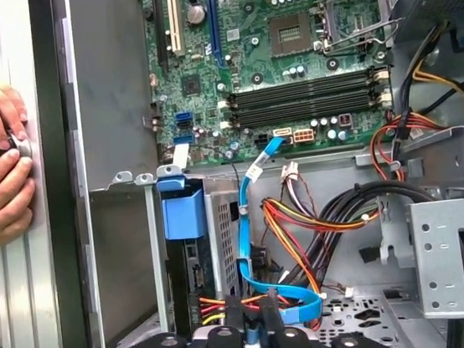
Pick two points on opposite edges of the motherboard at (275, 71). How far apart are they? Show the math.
Actual size ≈ 24.4 cm
Endpoints: (150, 71), (389, 71)
Apparent size = 389 - 150 = 239 px
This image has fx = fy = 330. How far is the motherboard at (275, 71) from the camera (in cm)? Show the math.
Distance from the camera = focal length · actual size / apparent size = 330 · 24.4 / 239 = 33.7 cm
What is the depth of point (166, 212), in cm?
21.1
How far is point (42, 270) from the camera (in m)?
0.430
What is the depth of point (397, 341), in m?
0.229
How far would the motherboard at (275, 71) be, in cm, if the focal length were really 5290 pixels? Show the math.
Distance from the camera = focal length · actual size / apparent size = 5290 · 24.4 / 239 = 540.1 cm
